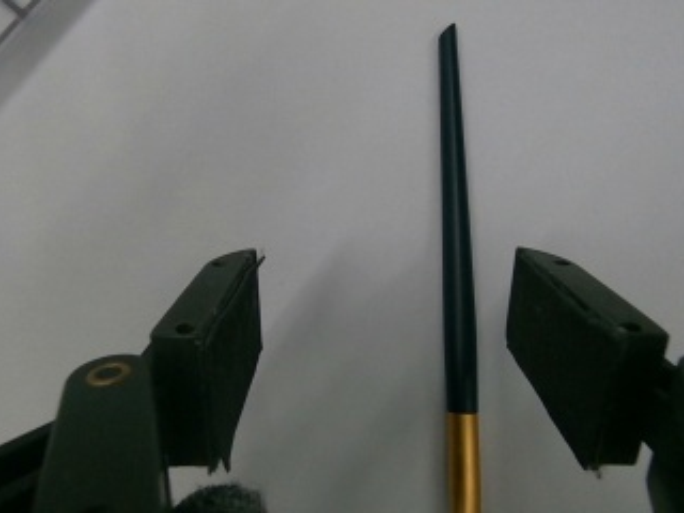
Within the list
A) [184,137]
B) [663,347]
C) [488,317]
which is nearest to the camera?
[663,347]

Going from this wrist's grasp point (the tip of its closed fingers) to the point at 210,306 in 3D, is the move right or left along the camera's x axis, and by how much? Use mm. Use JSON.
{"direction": "left", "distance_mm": 30}

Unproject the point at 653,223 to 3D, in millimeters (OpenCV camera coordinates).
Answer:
(82, -9, 122)

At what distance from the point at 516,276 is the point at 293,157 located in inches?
2.93

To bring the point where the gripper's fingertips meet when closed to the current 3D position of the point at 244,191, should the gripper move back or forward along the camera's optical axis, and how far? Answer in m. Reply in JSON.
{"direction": "forward", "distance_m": 0.025}

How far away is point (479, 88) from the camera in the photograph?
135 millimetres

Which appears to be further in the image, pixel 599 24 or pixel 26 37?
pixel 26 37

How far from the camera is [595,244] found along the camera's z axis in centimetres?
12.3

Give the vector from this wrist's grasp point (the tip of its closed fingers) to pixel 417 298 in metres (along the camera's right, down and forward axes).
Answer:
(0.012, 0.004, 0.012)

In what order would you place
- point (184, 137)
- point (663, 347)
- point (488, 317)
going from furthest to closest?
point (184, 137) > point (488, 317) > point (663, 347)

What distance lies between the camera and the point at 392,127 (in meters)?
0.136

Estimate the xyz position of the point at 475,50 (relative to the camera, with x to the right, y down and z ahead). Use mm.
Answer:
(40, -61, 137)

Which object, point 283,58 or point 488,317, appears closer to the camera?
point 488,317

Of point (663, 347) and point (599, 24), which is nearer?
point (663, 347)

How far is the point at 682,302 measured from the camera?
11.7 centimetres

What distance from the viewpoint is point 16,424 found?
134 mm

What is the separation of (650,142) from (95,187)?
0.163 meters

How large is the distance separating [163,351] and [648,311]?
0.116 metres

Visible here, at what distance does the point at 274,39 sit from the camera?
0.481ft

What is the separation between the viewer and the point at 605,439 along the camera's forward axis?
71mm

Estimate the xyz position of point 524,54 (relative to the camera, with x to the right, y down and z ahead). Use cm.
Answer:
(5.3, -5.9, 13.5)

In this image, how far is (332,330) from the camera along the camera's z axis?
5.01 inches

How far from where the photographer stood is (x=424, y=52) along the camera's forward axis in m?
0.139

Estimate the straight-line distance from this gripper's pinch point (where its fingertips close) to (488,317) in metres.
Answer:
0.032

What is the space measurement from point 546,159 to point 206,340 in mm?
105

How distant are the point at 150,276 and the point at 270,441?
5.9 centimetres

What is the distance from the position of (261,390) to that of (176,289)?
39mm
